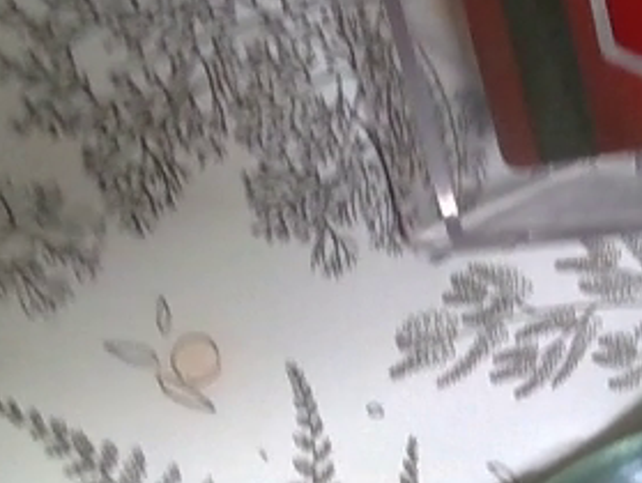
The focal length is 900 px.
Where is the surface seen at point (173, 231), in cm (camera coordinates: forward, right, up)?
(13.5, -2.1, 0.2)

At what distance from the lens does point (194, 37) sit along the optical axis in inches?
5.29

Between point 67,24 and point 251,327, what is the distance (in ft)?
0.167

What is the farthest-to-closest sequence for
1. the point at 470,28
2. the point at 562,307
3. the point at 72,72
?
the point at 562,307 > the point at 470,28 > the point at 72,72

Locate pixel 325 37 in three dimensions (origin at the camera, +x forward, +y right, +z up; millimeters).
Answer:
(144, 1, 33)

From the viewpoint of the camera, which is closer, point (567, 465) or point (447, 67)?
point (447, 67)

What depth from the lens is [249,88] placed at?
0.455 ft

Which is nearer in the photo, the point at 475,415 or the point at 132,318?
the point at 132,318

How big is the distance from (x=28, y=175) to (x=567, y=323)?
0.337ft

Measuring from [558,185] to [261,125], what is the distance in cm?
5.8

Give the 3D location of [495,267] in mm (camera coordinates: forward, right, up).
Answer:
(164, 33, -5)

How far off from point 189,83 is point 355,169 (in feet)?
0.100

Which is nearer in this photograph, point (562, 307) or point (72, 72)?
point (72, 72)

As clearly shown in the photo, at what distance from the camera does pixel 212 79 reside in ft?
0.446

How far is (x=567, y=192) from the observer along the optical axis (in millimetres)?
164

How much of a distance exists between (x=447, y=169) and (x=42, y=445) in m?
0.077

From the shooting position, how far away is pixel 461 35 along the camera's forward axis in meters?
0.151

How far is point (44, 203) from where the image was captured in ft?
0.413

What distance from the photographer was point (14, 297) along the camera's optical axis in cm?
12.5

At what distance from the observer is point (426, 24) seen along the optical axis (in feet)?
0.494

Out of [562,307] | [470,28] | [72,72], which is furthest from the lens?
[562,307]

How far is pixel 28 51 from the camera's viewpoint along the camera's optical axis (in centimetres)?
12.4

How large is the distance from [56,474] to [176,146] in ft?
0.160
